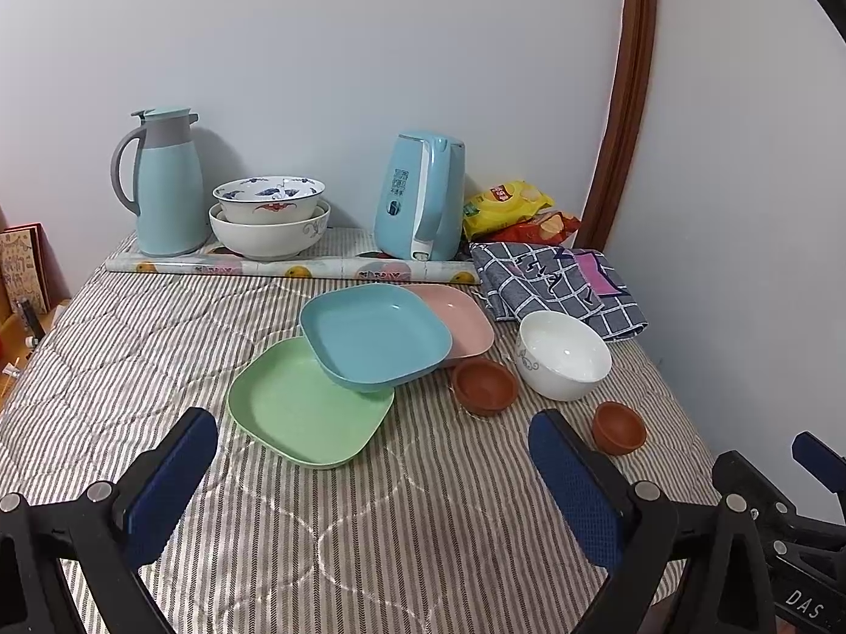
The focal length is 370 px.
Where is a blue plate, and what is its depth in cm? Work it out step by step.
Pixel: (376, 337)
Opposite edges: (316, 357), (433, 311)
Size in pixels = sqrt((433 - 316)**2 + (357 - 311)**2) = 126 px
Actual size ~ 13.7 cm
Depth = focal length * actual size / size in pixels = 370 * 13.7 / 126 = 40.2 cm
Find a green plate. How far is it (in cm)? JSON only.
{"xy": [301, 411], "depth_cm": 35.1}
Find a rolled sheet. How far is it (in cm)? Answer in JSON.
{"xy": [287, 267], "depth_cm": 52.8}
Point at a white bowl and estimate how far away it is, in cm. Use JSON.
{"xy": [561, 355], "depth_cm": 42.7}
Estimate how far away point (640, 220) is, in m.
0.611
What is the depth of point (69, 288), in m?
0.693
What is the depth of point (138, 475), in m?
0.069
